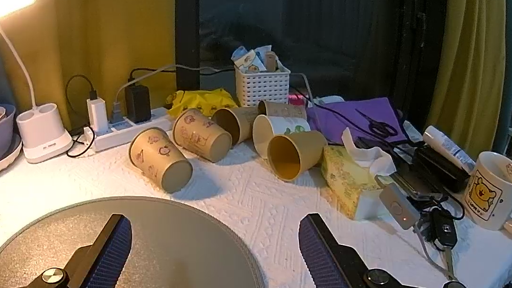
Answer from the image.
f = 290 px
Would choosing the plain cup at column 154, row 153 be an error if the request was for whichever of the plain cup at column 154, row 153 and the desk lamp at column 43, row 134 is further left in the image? yes
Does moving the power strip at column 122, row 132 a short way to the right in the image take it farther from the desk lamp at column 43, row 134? yes
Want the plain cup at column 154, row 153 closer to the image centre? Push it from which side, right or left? left
